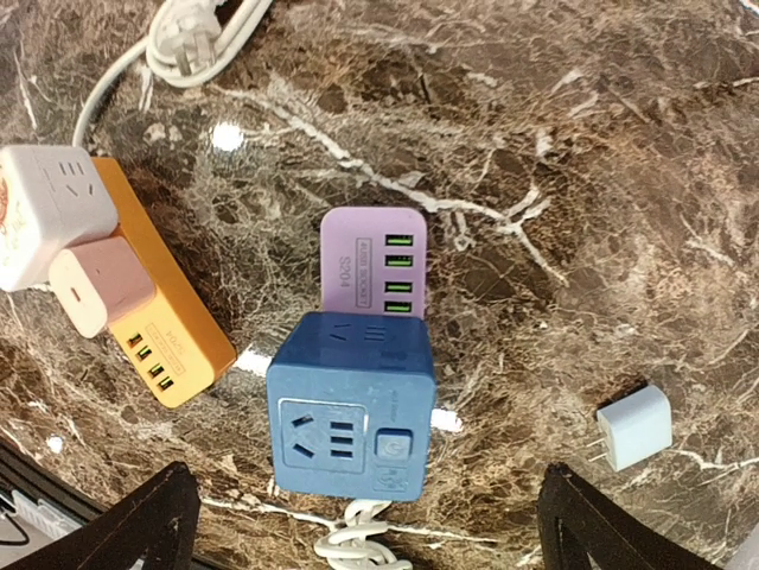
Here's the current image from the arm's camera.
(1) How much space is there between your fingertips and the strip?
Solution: 11.4 centimetres
